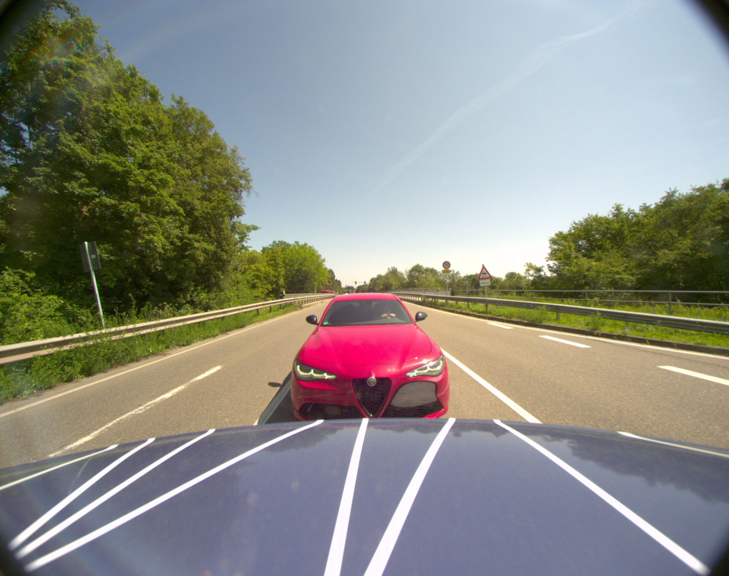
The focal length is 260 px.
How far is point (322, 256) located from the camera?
7624 cm

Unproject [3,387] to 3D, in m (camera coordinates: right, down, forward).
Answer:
(-5.61, 1.50, 3.96)

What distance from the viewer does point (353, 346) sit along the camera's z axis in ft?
10.6

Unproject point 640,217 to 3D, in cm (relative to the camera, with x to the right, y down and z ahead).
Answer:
(2892, -769, 2697)

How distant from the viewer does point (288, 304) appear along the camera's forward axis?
805 inches

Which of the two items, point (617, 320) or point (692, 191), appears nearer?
point (617, 320)

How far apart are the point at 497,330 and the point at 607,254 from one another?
72.7ft

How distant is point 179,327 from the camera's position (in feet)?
25.8

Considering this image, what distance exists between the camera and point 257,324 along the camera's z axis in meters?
12.6

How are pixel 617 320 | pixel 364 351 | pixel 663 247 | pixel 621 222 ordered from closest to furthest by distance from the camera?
pixel 364 351 → pixel 617 320 → pixel 663 247 → pixel 621 222

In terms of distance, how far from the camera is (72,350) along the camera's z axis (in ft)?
16.7

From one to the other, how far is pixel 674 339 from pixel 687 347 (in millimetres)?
724

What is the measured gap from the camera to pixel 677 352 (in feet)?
19.0

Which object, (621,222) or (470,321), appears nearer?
(470,321)

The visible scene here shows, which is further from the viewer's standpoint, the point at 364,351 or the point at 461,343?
the point at 461,343

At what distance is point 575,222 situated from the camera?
27.4m

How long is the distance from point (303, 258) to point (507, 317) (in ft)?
200

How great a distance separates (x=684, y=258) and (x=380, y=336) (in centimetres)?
2308

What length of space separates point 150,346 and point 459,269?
7922 centimetres

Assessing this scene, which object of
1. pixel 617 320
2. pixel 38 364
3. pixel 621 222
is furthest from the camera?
pixel 621 222

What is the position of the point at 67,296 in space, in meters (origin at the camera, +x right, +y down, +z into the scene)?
(-9.47, 0.18, 8.13)

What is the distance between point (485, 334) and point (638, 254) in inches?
809

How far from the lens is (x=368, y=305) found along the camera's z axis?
4508 mm
